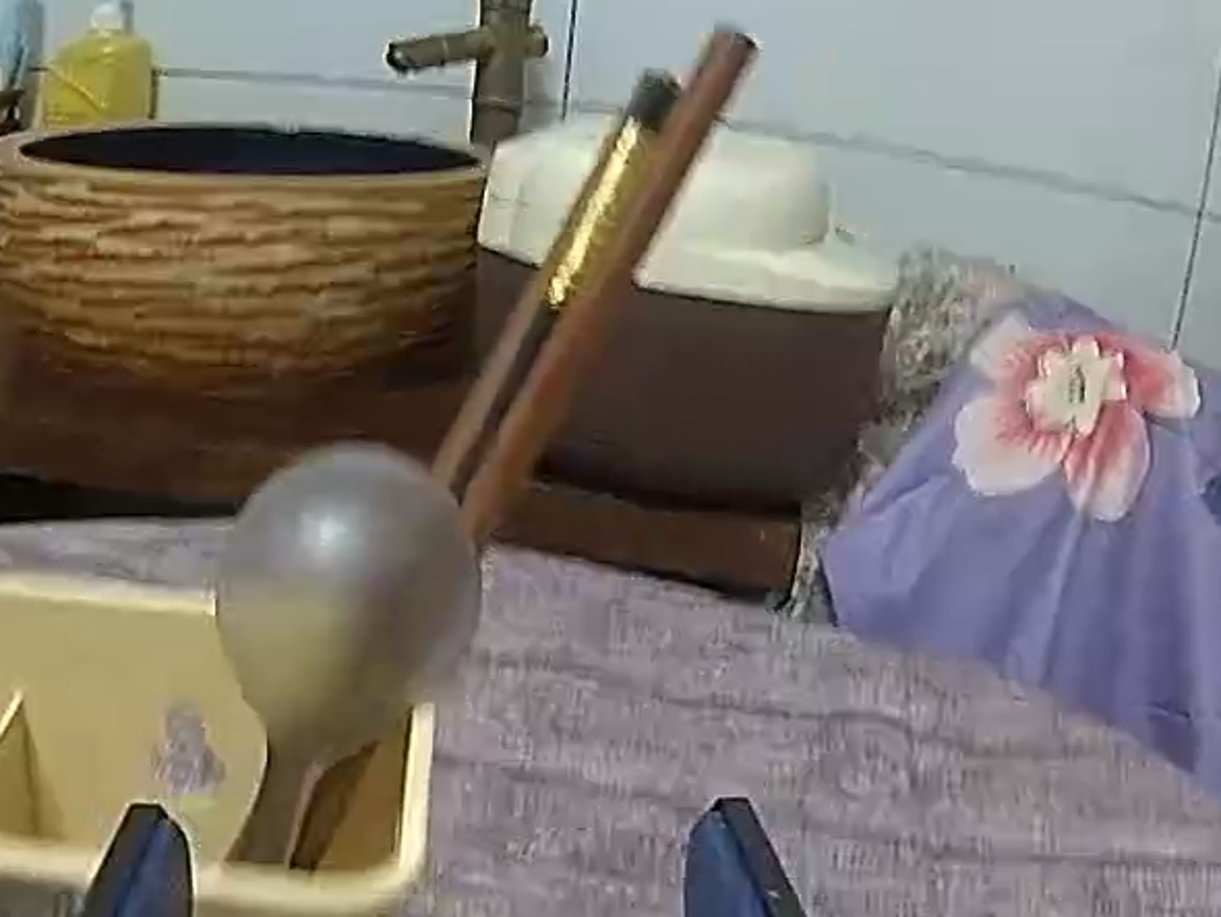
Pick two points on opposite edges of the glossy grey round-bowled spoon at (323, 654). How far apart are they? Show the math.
Physical size ≈ 3.3 cm
Edge pixels: (226, 654), (460, 654)
Size in pixels = 460 - 226 = 234 px
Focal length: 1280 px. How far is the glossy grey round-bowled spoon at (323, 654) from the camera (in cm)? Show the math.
Distance from the camera = focal length × physical size / size in pixels = 1280 × 3.3 / 234 = 18.1 cm
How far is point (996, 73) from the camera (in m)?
0.992
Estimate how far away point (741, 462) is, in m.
0.669
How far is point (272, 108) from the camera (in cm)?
112.3
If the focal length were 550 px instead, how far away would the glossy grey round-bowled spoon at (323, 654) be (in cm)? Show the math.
Distance from the camera = focal length × physical size / size in pixels = 550 × 3.3 / 234 = 7.8 cm
